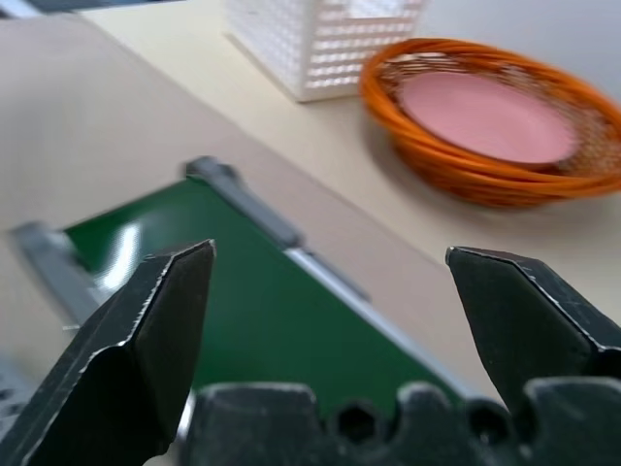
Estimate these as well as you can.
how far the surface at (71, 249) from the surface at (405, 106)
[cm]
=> 30.6 centimetres
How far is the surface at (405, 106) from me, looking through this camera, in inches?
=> 14.5 inches
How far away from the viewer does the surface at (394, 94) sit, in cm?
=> 38.1 centimetres
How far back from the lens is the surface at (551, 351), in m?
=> 0.065 metres
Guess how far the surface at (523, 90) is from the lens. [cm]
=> 40.3 centimetres
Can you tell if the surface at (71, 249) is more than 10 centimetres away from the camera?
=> yes
